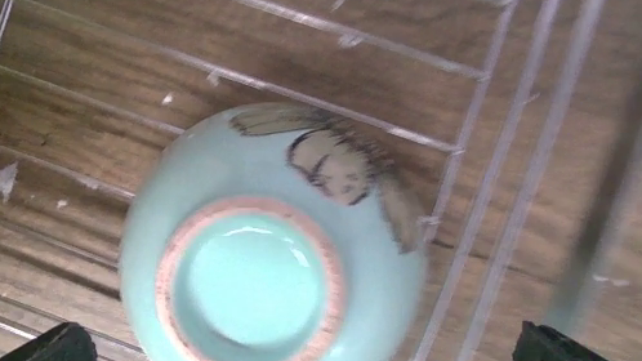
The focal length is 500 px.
Which vertical rule-of-thirds line is the dish rack at column 19, row 213 nearer to: left or right?
Answer: left
Which way should the gripper drift, right or left, to steer clear of the dish rack at column 19, row 213?
Answer: right
